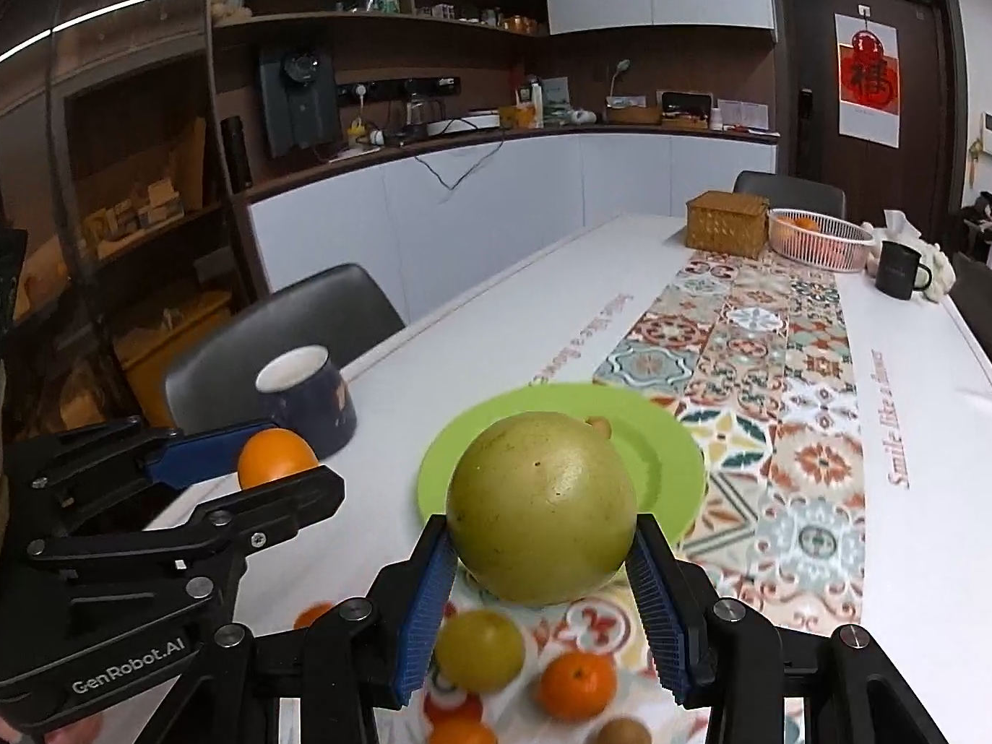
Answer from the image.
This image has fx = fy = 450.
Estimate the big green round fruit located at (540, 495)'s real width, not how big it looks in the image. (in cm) 4.2 centimetres
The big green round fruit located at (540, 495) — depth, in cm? 8.9 centimetres.
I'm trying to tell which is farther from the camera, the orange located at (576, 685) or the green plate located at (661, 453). The green plate, by depth.
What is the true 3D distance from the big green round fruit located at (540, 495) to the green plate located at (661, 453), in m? Roughly 0.277 metres.
